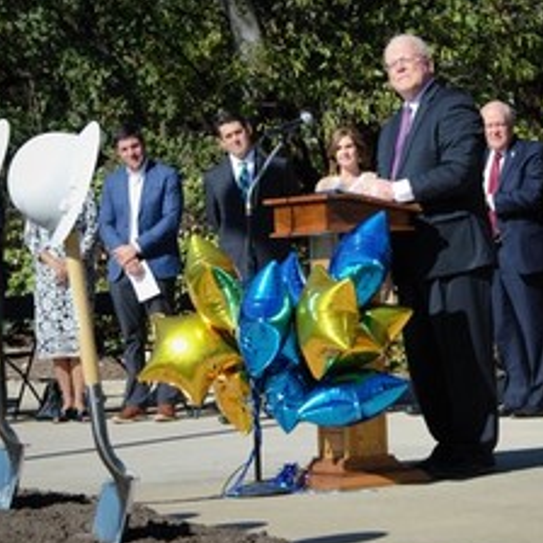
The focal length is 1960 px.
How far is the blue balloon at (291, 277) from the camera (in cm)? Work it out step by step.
Edges: (290, 252), (295, 302)
True span: about 22.6 cm
Apparent span = sqrt((295 - 290)^2 + (302 - 252)^2) = 50 px
Depth = focal length * true span / apparent span = 1960 * 22.6 / 50 = 885.9 cm
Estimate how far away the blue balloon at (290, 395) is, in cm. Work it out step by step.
Edges: (287, 367), (287, 432)
True span: about 28.5 cm
Apparent span = 432 - 367 = 65 px
Depth = focal length * true span / apparent span = 1960 * 28.5 / 65 = 859.4 cm
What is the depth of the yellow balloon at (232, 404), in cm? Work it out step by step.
Edges: (227, 370), (244, 433)
True span: about 29.4 cm
Apparent span = sqrt((244 - 227)^2 + (433 - 370)^2) = 65 px
Depth = focal length * true span / apparent span = 1960 * 29.4 / 65 = 886.5 cm
